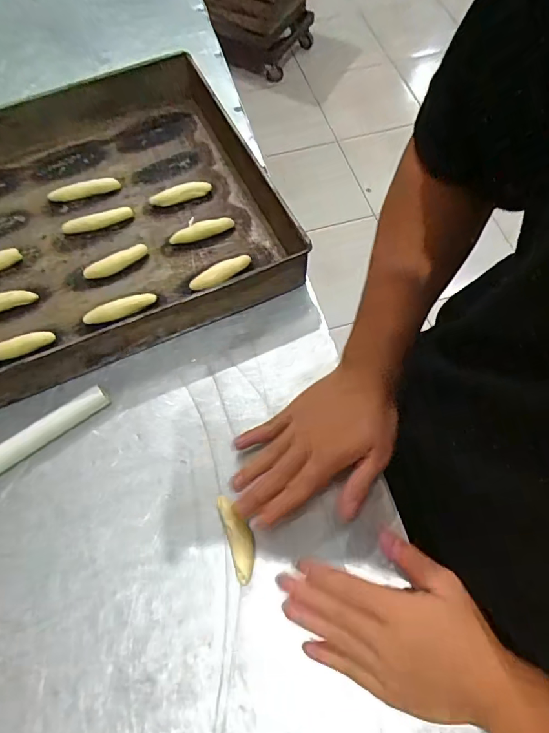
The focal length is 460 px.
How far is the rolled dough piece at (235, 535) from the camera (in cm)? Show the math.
Opposite edges: (223, 495), (248, 584)
Actual size ≈ 7.6 cm
Size in the image = √((248 - 223)² + (584 - 495)²) = 92 px
Distance = focal length · actual size / size in the image = 460 · 7.6 / 92 = 38.0 cm
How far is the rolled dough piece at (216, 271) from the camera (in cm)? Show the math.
Opposite edges: (189, 288), (251, 257)
Actual size ≈ 7.5 cm
Size in the image = √((251 - 189)² + (288 - 257)²) = 69 px
Distance = focal length · actual size / size in the image = 460 · 7.5 / 69 = 50.0 cm
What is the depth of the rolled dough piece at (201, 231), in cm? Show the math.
Opposite edges: (168, 239), (234, 222)
Actual size ≈ 7.9 cm
Size in the image = √((234 - 168)² + (239 - 222)²) = 68 px
Distance = focal length · actual size / size in the image = 460 · 7.9 / 68 = 53.4 cm
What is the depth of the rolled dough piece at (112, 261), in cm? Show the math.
Opposite edges: (84, 278), (147, 248)
Actual size ≈ 7.8 cm
Size in the image = √((147 - 84)² + (278 - 248)²) = 70 px
Distance = focal length · actual size / size in the image = 460 · 7.8 / 70 = 51.3 cm
